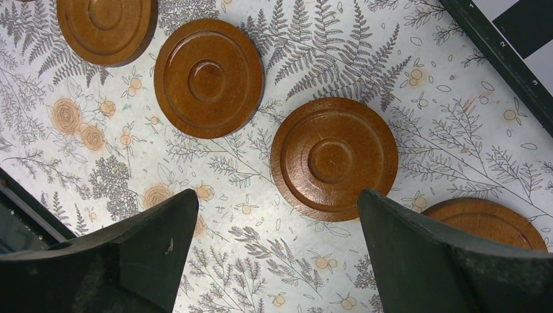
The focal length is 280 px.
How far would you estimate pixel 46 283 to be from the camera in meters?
0.05

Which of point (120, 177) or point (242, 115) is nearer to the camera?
point (242, 115)

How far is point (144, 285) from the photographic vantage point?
91 millimetres

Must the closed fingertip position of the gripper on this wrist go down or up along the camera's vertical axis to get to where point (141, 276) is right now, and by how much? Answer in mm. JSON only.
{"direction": "down", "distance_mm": 19}

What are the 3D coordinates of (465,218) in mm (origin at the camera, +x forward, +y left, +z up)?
(230, -153, -48)

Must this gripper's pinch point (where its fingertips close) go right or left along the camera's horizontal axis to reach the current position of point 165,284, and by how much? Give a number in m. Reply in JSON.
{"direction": "left", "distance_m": 0.043}

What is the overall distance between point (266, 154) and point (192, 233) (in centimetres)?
13.8

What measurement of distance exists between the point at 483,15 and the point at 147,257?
25.8 centimetres

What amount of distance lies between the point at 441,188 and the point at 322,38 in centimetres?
16.5

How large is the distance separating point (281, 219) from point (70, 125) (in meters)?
0.26

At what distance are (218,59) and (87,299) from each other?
23.2 cm

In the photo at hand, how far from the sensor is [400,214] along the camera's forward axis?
10.1 cm

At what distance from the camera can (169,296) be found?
0.11m

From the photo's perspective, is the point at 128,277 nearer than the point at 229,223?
Yes

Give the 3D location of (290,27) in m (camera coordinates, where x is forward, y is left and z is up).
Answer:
(0.250, -0.010, 0.118)

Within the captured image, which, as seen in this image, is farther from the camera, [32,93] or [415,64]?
[32,93]

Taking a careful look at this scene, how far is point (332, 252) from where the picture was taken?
10.54 inches

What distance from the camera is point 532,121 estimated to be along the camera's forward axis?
0.720ft

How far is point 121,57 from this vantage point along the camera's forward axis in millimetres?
278

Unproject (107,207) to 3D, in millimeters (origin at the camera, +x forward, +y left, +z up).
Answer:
(318, 196, -55)

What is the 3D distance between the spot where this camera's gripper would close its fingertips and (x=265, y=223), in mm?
138

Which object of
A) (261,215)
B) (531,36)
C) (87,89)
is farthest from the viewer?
(87,89)

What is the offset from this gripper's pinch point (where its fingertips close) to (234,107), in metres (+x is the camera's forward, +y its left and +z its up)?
(0.113, 0.041, 0.066)

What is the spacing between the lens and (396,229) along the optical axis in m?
0.10

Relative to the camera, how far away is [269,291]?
11.32 inches

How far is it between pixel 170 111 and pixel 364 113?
182 mm

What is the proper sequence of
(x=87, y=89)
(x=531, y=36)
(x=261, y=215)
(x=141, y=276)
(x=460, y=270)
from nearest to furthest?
(x=460, y=270) → (x=141, y=276) → (x=531, y=36) → (x=261, y=215) → (x=87, y=89)
